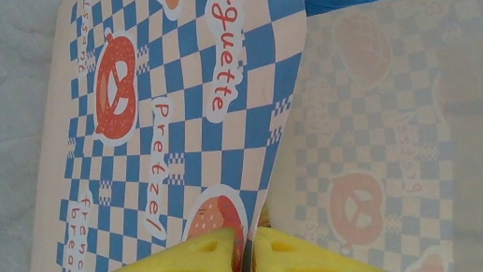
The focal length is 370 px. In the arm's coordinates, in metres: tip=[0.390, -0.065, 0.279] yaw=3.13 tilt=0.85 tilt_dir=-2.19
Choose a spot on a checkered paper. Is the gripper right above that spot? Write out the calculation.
Checkered paper: pixel (230, 153)
Spot straight below the gripper: (172, 231)
Offset right in the picture ≈ 0.003 m
Offset up in the picture ≈ 0.025 m
Picture right, in the arm's axes = (cos(yaw), sin(yaw)) = (cos(3.13), sin(3.13)) = (-1.000, 0.012)
Picture up, in the arm's axes = (-sin(yaw), cos(yaw)) = (-0.012, -1.000)
Move = offset right × picture right + offset up × picture up = 0.003 × (-1.000, 0.012) + 0.025 × (-0.012, -1.000) = (-0.003, -0.025) m
Goal = tip + move = (0.390, -0.065) + (-0.003, -0.025) = (0.387, -0.090) m
Length of the move = √((-0.003)² + (-0.025)²) = 0.025 m
Lined up (within 0.02 m)? 0.025 ≥ 0.02, so no
